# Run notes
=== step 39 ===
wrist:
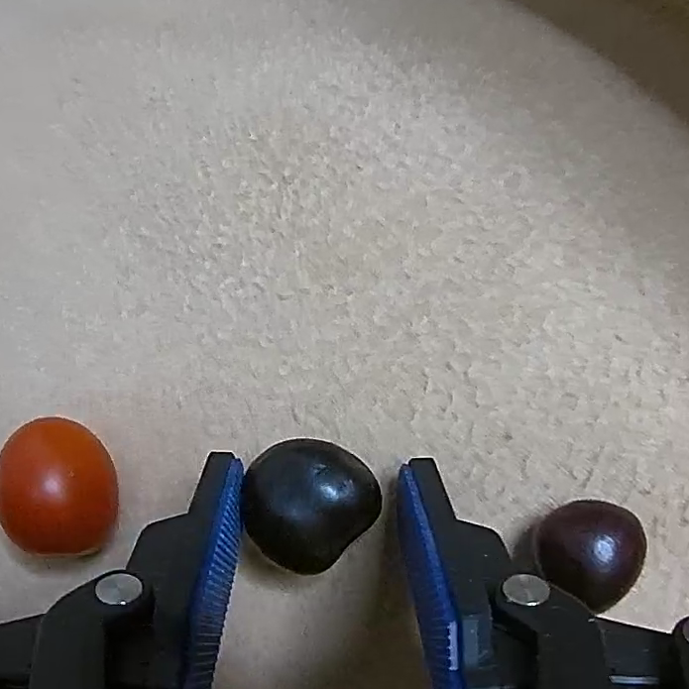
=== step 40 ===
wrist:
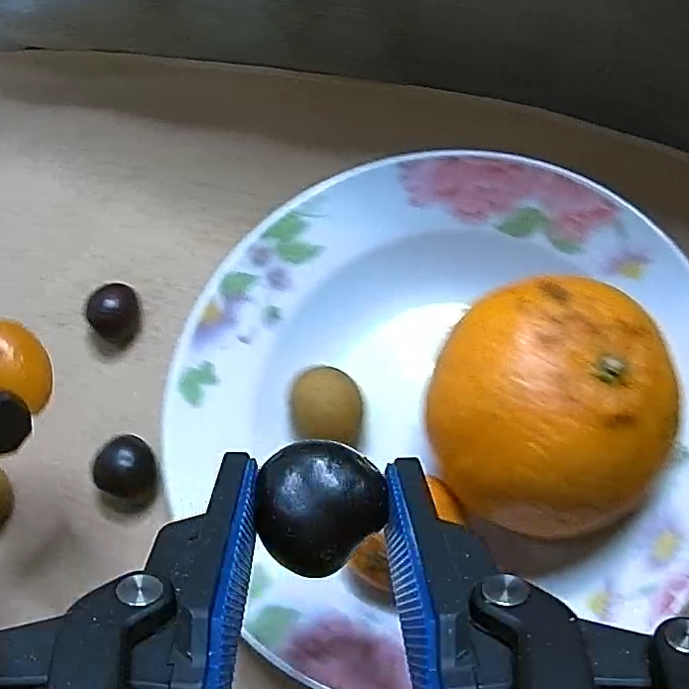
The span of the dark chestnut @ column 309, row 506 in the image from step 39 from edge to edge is 2.7 cm.
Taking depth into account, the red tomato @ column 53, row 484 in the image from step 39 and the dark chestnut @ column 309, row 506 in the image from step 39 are 5.5 cm apart.
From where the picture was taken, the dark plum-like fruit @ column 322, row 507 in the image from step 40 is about 11.0 cm away.
